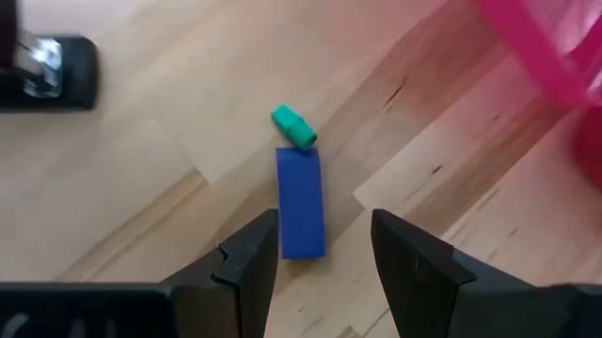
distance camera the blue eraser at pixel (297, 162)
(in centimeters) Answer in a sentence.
The blue eraser at pixel (297, 162) is at a depth of 14 cm.

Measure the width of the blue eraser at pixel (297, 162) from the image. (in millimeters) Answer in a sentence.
A grasp on the blue eraser at pixel (297, 162) requires a jaw opening of about 19 mm.

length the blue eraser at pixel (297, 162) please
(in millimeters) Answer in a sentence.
The object referred to as the blue eraser at pixel (297, 162) is roughly 51 mm long.

